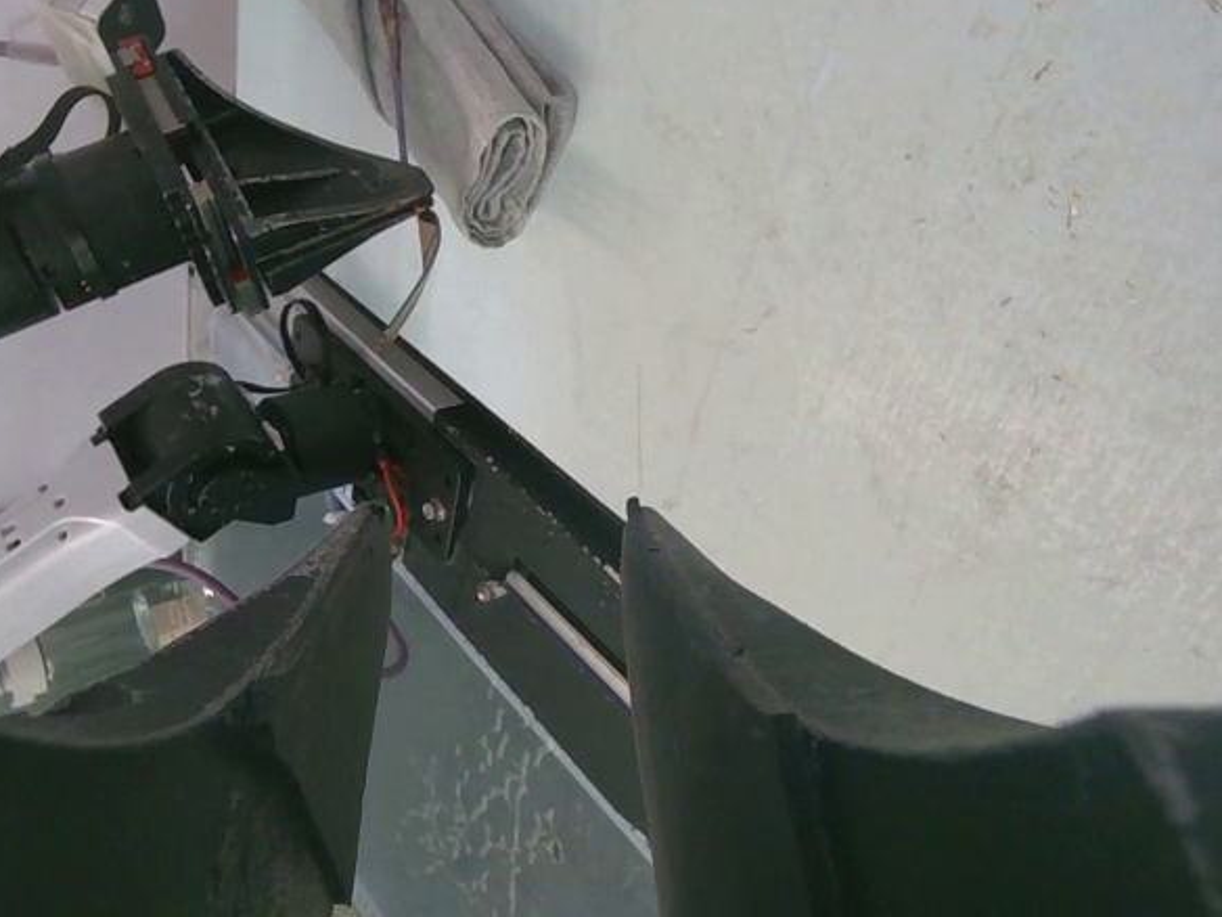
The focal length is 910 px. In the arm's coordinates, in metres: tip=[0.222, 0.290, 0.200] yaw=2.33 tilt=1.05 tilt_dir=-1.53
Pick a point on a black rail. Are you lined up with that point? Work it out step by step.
Black rail: at (542, 520)
Spot straight below the gripper: (1023, 360)
Error right in the image ≈ -0.215 m
Error up in the image ≈ -0.122 m
Image right, in the arm's axes = (cos(yaw), sin(yaw)) = (cos(2.33), sin(2.33)) = (-0.688, 0.725)
Image up, in the arm's axes = (-sin(yaw), cos(yaw)) = (-0.725, -0.688)
Move = error right · image right + error up · image up = -0.215 · (-0.688, 0.725) + (-0.122) · (-0.725, -0.688) = (0.236, -0.072) m
Target = tip + move = (0.222, 0.290) + (0.236, -0.072) = (0.458, 0.218) m
Distance to move = √(0.236² + (-0.072)²) = 0.247 m
Lined up (within 0.02 m)? 0.247 ≥ 0.02, so no
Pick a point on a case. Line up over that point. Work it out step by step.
Case: at (499, 112)
Spot straight below the gripper: (1023, 360)
Error right in the image ≈ -0.194 m
Error up in the image ≈ 0.073 m
Image right, in the arm's axes = (cos(yaw), sin(yaw)) = (cos(2.33), sin(2.33)) = (-0.688, 0.725)
Image up, in the arm's axes = (-sin(yaw), cos(yaw)) = (-0.725, -0.688)
Move = error right · image right + error up · image up = -0.194 · (-0.688, 0.725) + 0.073 · (-0.725, -0.688) = (0.081, -0.191) m
Target = tip + move = (0.222, 0.290) + (0.081, -0.191) = (0.303, 0.099) m
Distance to move = √(0.081² + (-0.191)²) = 0.207 m
Lined up already (within 0.02 m)? 0.207 ≥ 0.02, so no
